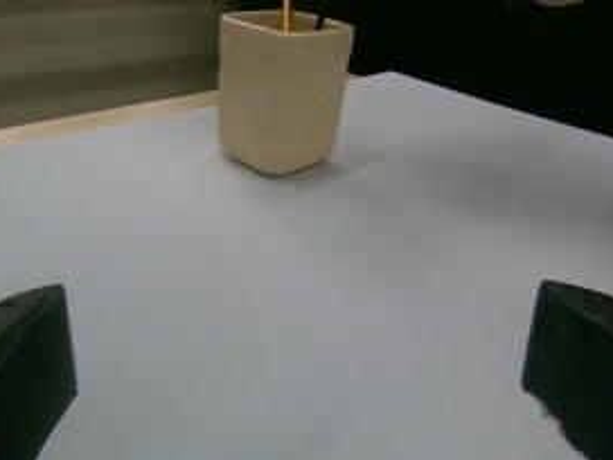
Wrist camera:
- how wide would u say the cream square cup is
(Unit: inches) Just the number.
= 3.9
